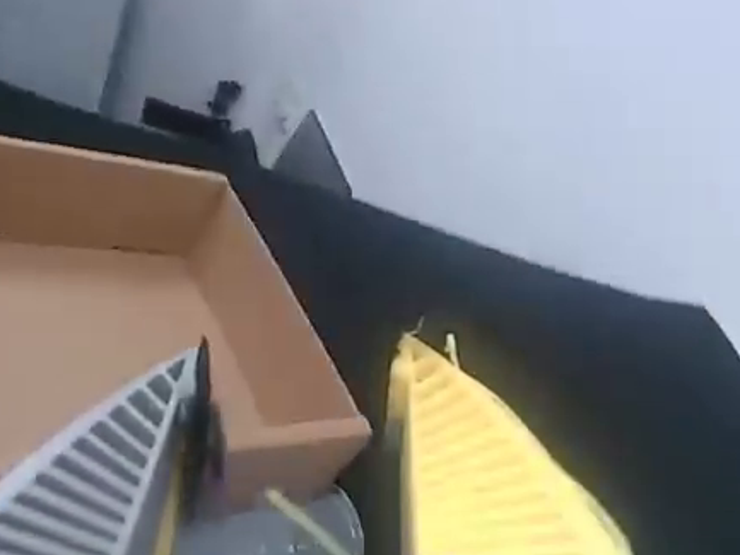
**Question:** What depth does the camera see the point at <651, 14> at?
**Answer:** 88.4 centimetres

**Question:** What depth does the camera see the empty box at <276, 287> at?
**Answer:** 37.2 centimetres

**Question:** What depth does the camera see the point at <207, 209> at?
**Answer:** 39.4 centimetres

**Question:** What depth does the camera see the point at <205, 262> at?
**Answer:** 39.6 centimetres

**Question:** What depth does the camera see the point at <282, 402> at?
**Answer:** 35.5 centimetres

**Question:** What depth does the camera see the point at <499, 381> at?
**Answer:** 49.2 centimetres

